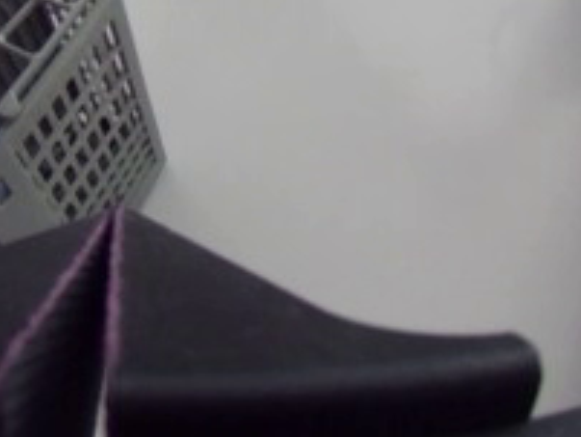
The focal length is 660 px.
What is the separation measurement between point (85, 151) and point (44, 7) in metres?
0.051

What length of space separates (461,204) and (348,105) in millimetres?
70

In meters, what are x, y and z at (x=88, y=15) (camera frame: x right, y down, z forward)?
(-0.056, -0.055, 0.168)

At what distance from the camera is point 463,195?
28.2 cm

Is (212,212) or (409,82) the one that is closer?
(212,212)

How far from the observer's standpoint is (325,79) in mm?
306

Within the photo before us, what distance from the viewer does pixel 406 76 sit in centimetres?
30.6

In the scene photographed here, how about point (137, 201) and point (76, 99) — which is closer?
point (76, 99)

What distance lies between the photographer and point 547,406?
0.245 meters

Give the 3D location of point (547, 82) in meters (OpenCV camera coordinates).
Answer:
(0.130, -0.059, 0.305)

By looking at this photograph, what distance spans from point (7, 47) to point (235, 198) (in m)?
0.136

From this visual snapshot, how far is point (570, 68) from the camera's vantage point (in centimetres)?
30.9

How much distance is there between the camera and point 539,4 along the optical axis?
324mm

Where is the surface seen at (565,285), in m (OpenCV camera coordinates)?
(0.118, 0.034, 0.265)

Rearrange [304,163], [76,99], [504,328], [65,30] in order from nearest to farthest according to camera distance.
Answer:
[65,30] < [76,99] < [504,328] < [304,163]

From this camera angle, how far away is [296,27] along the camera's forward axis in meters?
0.318

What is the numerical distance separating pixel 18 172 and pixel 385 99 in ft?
0.606

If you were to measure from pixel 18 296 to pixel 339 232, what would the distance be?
21.9 cm

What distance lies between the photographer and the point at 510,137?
293mm

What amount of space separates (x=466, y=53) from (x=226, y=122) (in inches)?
4.89

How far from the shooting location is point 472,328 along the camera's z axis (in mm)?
258

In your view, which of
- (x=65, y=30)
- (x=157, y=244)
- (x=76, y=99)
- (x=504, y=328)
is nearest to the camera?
(x=157, y=244)
